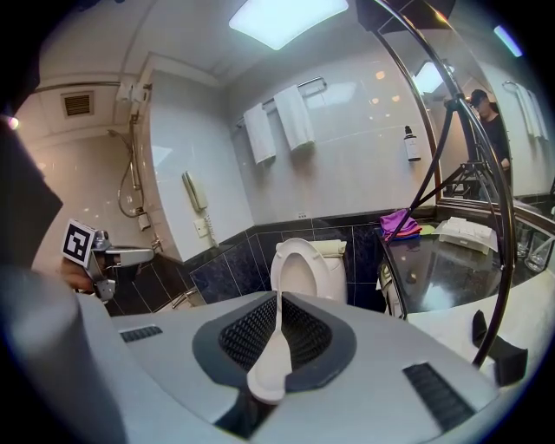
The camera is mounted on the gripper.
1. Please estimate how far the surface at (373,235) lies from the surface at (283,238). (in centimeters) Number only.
56.8
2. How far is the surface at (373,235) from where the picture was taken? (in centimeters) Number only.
62.5
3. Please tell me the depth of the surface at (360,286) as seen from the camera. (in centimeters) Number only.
74.5
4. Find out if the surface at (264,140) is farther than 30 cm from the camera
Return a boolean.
True
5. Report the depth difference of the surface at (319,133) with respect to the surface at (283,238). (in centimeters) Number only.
-32.7
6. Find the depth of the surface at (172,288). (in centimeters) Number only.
100.1
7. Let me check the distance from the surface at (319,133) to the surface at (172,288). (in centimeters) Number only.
171.3
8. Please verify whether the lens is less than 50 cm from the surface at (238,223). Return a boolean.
False
